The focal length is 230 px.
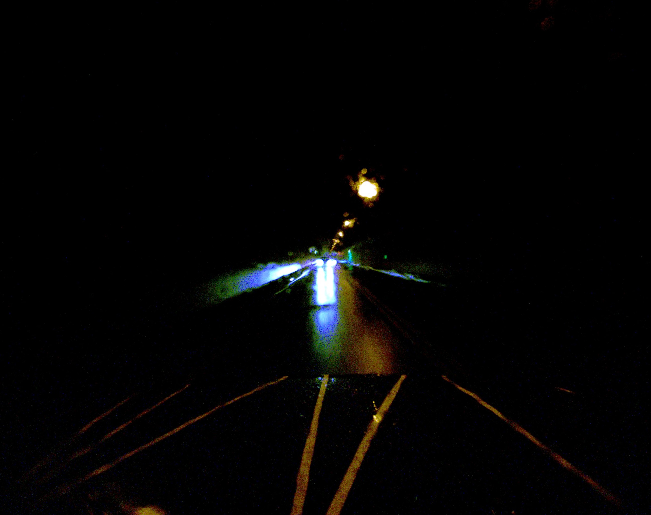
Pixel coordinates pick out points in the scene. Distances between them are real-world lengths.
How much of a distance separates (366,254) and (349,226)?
1565cm

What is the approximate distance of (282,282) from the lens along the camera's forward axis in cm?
1394

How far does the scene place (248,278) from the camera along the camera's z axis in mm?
10073

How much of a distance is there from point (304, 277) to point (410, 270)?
28.4 ft

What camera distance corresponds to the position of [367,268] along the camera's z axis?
97.7 feet

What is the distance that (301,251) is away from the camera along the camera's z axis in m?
32.0

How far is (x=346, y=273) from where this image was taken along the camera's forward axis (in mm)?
21896

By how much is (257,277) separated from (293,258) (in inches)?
495

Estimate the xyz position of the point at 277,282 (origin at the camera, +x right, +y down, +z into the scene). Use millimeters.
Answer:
(-3056, 1393, 14319)

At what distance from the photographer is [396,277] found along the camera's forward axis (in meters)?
16.7

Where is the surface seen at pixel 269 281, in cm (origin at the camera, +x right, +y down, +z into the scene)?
(-334, 124, 1330)

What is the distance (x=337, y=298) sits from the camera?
9.15 meters

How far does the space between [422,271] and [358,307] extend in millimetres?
10567

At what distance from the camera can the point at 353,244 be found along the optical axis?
56366 millimetres

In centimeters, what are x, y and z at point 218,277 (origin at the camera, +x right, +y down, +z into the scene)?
(-351, 57, 740)

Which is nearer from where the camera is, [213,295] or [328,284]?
[213,295]

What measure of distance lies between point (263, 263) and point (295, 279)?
394 centimetres

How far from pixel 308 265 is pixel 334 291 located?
29016 mm

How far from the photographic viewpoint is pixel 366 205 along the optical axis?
1508 centimetres
